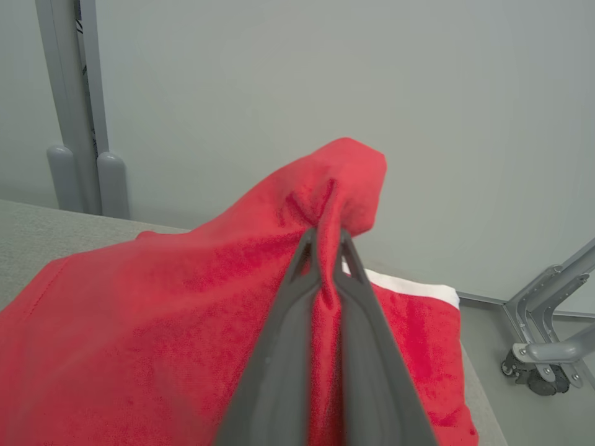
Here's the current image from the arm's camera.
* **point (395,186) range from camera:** 56.5 cm
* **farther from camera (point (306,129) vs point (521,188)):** point (521,188)
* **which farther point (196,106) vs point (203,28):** point (196,106)
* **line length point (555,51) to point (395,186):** 31.6 cm
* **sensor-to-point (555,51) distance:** 39.7 cm
